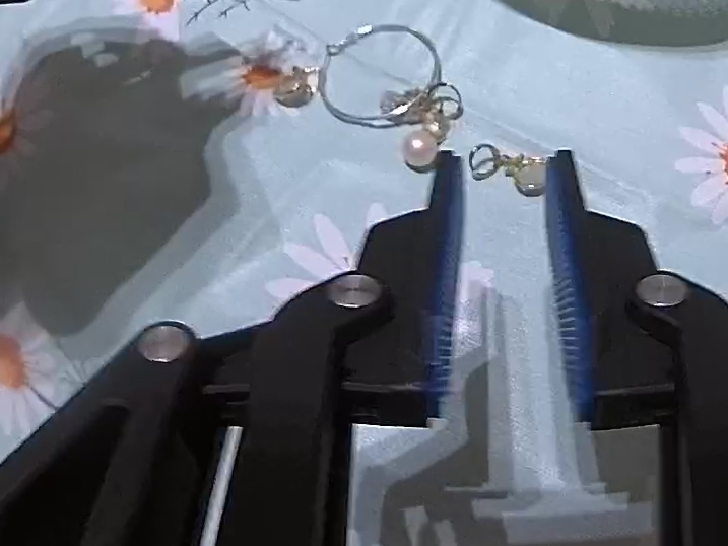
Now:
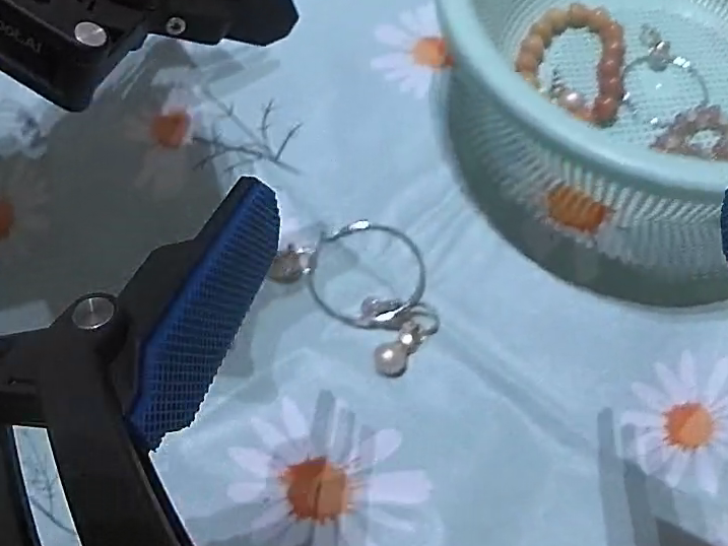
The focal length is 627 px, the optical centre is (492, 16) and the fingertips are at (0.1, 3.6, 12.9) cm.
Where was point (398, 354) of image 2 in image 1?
[427, 143]
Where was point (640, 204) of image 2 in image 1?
out of view
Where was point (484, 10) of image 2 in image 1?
out of view
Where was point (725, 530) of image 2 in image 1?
out of view
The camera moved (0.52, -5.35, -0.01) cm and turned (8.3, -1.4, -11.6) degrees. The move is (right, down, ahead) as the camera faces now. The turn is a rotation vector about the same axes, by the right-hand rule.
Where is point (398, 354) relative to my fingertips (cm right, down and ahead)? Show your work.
Same point in image 1: (427, 143)
Lens distortion: too large to triangulate
Estimated depth ~ 19.8 cm
Right of the camera ~ -3.3 cm
Down from the camera ~ 12.0 cm
From the fingertips = (right, down, depth) - fingertips = (-3.3, 12.0, 19.8) - (0.1, 3.6, 12.9) = (-3.4, 8.4, 6.9) cm
Would the fingertips close on that exact spot? no
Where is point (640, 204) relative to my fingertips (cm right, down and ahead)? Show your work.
Same point in image 1: out of view, so can't triangulate
Estimated depth ~ 22.0 cm
Right of the camera ~ 5.5 cm
Down from the camera ~ 7.0 cm
From the fingertips = (right, down, depth) - fingertips = (5.5, 7.0, 22.0) - (0.1, 3.6, 12.9) = (5.4, 3.4, 9.1) cm
Would the fingertips close on that exact spot? no
